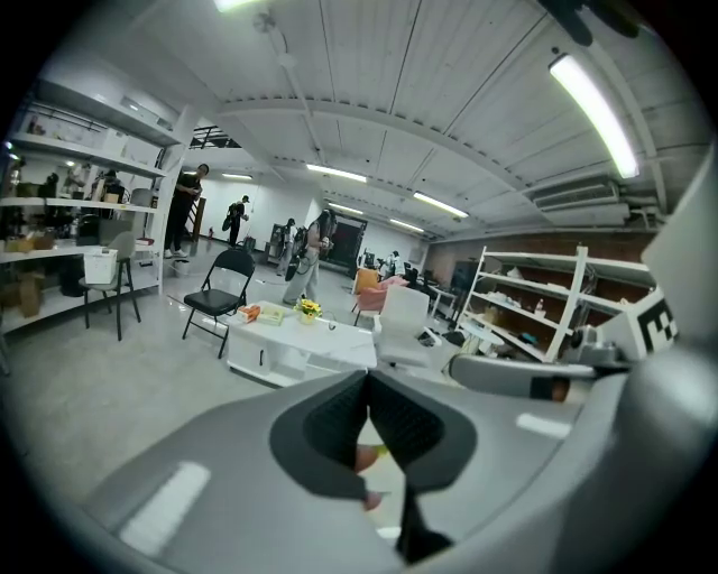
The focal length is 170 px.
Prompt: distance from camera to the table @ x=302, y=345 in m? Format: JSON
Response: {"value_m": 0.95}

Prompt: Please report the distance between the lens and pixel x=260, y=349. Answer in m. Format: JSON
Response: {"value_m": 0.94}

Prompt: What depth does the camera see pixel x=336, y=202 at in m? Format: JSON
Response: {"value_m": 4.96}

Prompt: Does pixel x=265, y=296 sit beyond the 1.8 meters mark from the camera? Format: JSON
Response: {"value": true}

Prompt: What's the as-the-crow-flies distance from the table @ x=302, y=345 to pixel x=260, y=349 in m? Format: JSON
Response: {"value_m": 0.28}

Prompt: What's the depth to pixel x=218, y=204 in m? Format: JSON
Response: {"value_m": 4.23}

